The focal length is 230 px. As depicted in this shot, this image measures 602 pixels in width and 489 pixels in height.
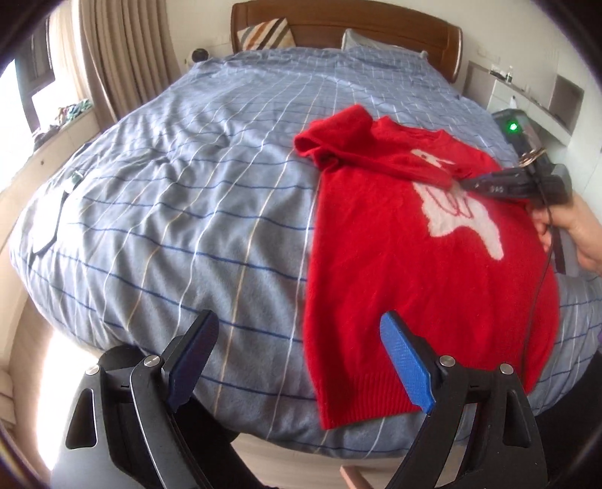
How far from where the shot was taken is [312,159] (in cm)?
28.3

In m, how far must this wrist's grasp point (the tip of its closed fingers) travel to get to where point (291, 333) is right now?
0.047

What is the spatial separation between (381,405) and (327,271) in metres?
0.120

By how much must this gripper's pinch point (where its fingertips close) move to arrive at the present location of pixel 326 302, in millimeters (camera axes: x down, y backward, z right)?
(5, -42, 22)

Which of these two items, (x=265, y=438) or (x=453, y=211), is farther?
(x=453, y=211)

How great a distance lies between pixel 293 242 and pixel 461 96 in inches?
49.12

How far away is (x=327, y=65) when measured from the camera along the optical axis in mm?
887

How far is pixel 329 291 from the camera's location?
0.580 ft

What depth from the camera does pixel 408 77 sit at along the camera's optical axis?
2.737 ft

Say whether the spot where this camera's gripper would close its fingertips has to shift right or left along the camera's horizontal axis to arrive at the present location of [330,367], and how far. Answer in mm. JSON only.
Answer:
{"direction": "right", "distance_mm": 25}

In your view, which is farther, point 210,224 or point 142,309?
point 210,224

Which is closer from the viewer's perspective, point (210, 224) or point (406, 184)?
point (210, 224)

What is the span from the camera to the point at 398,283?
6.84 inches

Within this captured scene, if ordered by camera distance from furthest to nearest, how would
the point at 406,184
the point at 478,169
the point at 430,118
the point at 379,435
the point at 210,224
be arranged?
the point at 430,118 → the point at 478,169 → the point at 406,184 → the point at 210,224 → the point at 379,435

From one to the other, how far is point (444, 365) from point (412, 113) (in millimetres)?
573

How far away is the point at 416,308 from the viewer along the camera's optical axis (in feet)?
0.532

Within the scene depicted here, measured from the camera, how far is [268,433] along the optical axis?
0.148 m

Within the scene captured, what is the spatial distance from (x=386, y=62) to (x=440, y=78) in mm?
341

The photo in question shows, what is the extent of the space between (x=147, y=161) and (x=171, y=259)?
0.233 m

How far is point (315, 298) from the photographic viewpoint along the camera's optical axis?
174 mm

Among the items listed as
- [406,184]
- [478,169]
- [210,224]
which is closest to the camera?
[210,224]

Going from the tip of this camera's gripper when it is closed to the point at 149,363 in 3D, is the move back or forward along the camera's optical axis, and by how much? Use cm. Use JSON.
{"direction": "back", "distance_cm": 6.4}

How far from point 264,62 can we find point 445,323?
1.256 meters

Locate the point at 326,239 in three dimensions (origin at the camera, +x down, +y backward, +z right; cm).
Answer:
(-1.0, -20.1, 2.5)

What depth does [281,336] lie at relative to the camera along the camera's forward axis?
16.7cm

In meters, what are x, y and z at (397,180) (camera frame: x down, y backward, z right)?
(-0.085, -0.255, 0.122)

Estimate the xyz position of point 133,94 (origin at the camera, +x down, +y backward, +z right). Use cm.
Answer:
(-126.0, -119.6, -131.9)
